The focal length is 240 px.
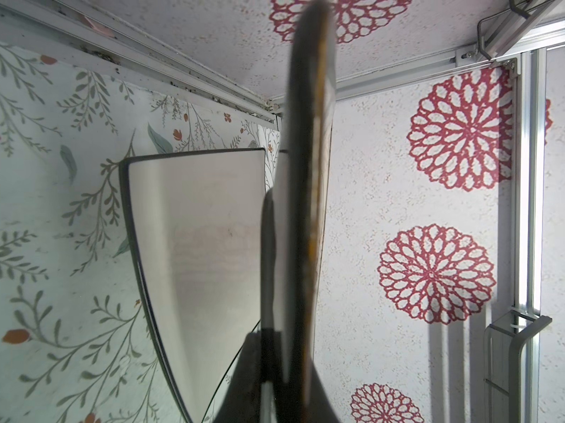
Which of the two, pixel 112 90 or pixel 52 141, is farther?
pixel 112 90

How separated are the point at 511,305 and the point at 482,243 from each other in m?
0.117

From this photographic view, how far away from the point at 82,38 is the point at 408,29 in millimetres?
392

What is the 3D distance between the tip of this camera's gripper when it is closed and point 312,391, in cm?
3.5

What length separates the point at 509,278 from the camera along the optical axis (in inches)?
18.48

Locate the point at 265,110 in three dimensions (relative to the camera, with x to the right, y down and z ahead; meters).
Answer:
(-0.038, -0.201, 0.499)

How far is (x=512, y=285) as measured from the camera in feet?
1.514

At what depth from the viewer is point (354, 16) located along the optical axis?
0.974 feet

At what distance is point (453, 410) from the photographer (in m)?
0.551

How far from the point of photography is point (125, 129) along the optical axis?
7.54 inches

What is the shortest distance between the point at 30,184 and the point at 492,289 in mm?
682

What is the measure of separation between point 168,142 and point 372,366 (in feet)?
2.175

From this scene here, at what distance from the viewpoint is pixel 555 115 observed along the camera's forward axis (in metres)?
0.412

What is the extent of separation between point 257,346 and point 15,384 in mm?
154

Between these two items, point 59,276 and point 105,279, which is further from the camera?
point 105,279

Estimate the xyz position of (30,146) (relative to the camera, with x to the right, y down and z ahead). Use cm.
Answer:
(-15.1, -3.7, 13.7)

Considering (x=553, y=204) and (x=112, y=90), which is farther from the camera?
(x=553, y=204)

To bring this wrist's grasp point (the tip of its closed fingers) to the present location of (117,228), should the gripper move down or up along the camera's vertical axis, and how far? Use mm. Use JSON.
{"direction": "up", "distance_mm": 38}

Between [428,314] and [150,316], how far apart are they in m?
0.574

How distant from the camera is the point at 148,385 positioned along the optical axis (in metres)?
0.200

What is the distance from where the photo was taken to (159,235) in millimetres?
179

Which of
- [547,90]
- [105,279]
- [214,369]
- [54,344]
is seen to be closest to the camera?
[54,344]

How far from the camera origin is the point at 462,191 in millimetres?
477

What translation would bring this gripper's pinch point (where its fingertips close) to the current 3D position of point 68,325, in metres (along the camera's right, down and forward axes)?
(-0.135, 0.019, 0.055)

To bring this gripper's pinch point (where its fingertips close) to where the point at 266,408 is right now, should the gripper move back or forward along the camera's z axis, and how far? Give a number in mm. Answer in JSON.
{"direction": "back", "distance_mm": 25}

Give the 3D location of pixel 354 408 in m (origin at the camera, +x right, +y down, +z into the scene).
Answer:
(0.190, 0.495, 0.645)

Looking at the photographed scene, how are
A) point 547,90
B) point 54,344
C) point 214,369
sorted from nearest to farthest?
point 54,344
point 214,369
point 547,90
